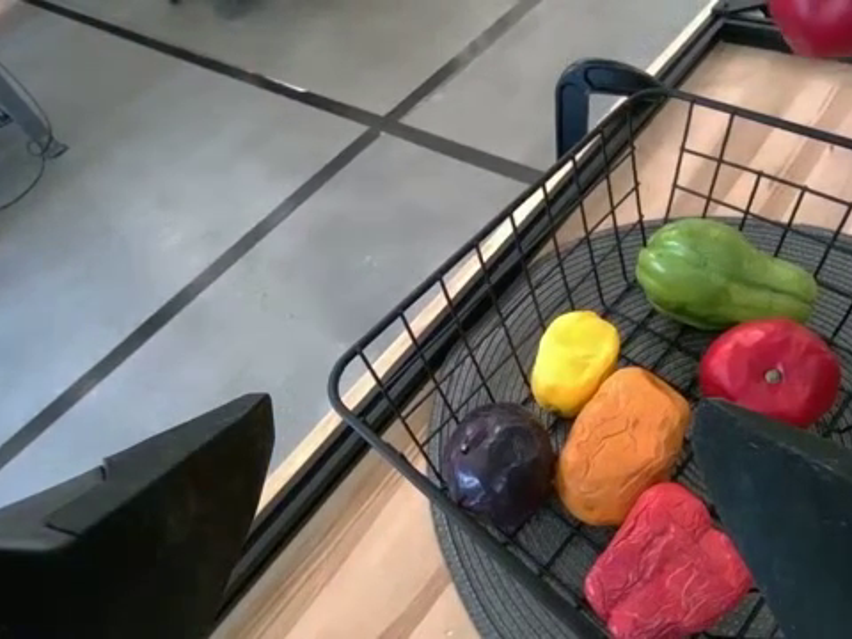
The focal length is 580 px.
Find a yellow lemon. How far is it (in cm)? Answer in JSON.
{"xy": [575, 355], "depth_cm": 34.2}
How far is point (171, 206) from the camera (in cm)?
204.0
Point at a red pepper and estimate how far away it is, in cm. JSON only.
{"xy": [666, 560], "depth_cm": 25.9}
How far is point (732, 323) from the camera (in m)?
0.349
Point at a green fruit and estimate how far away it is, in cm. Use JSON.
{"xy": [721, 276], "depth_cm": 34.1}
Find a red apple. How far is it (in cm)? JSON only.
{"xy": [769, 370], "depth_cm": 30.0}
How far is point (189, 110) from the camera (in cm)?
242.7
